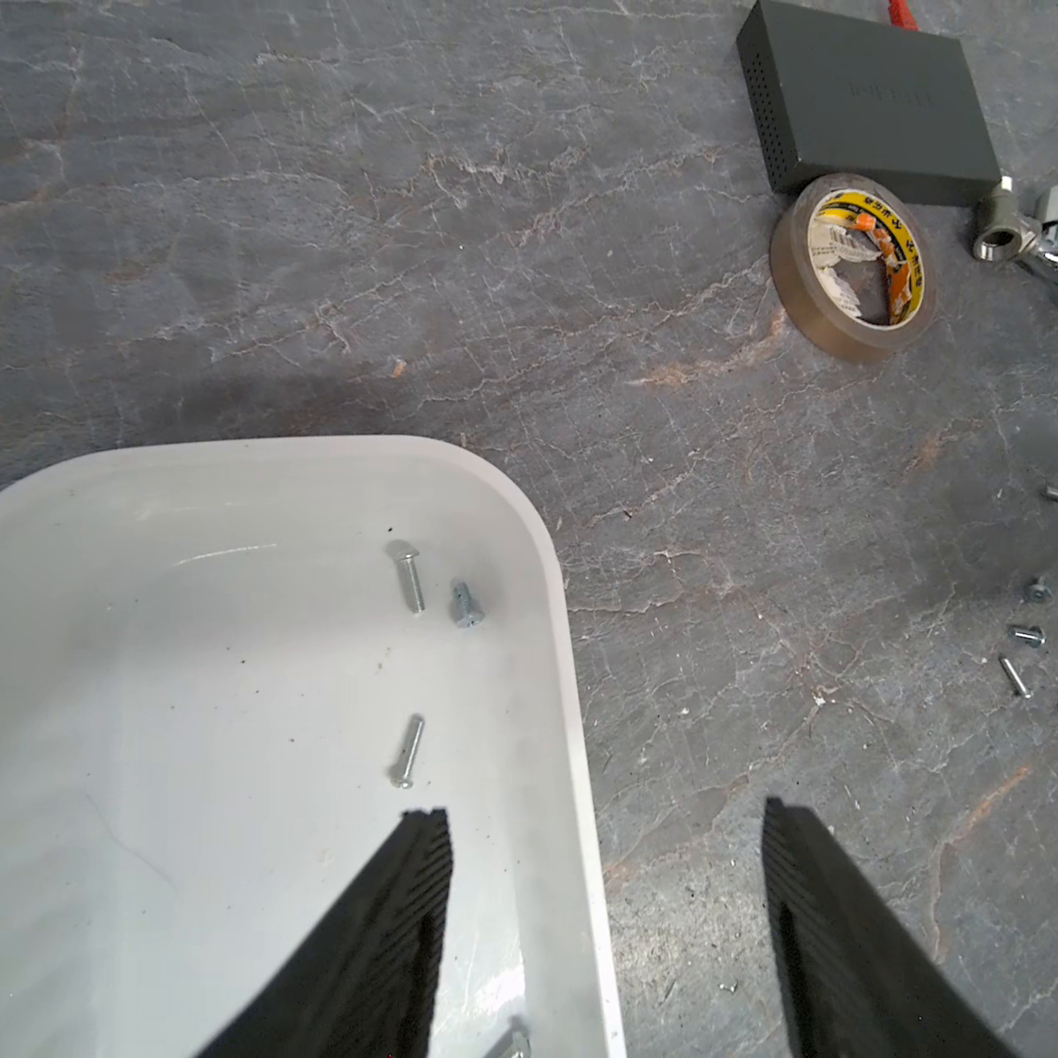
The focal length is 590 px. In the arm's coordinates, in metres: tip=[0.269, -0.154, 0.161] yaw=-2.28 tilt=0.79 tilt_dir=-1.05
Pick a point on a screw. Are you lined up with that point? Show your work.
Screw: pixel (416, 725)
Where the gripper would land if lowered vertically: (478, 754)
Error right in the picture ≈ -0.024 m
Error up in the picture ≈ 0.011 m
Picture right, in the arm's axes = (cos(yaw), sin(yaw)) = (cos(-2.28), sin(-2.28)) = (-0.651, -0.759)
Picture up, in the arm's axes = (-sin(yaw), cos(yaw)) = (0.759, -0.651)
Move = error right · picture right + error up · picture up = -0.024 · (-0.651, -0.759) + 0.011 · (0.759, -0.651) = (0.024, 0.011) m
Goal = tip + move = (0.269, -0.154) + (0.024, 0.011) = (0.293, -0.143) m
Length of the move = √(0.024² + 0.011²) = 0.026 m
Lined up (within 0.02 m)? 0.026 ≥ 0.02, so no
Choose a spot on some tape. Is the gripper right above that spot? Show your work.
Tape: pixel (845, 222)
Where the gripper would land if lowered vertically: (478, 754)
Error right in the picture ≈ 0.193 m
Error up in the picture ≈ 0.265 m
Picture right, in the arm's axes = (cos(yaw), sin(yaw)) = (cos(-2.28), sin(-2.28)) = (-0.651, -0.759)
Picture up, in the arm's axes = (-sin(yaw), cos(yaw)) = (0.759, -0.651)
Move = error right · picture right + error up · picture up = 0.193 · (-0.651, -0.759) + 0.265 · (0.759, -0.651) = (0.075, -0.319) m
Goal = tip + move = (0.269, -0.154) + (0.075, -0.319) = (0.344, -0.473) m
Length of the move = √(0.075² + (-0.319)²) = 0.328 m
Lined up (within 0.02 m)? 0.328 ≥ 0.02, so no
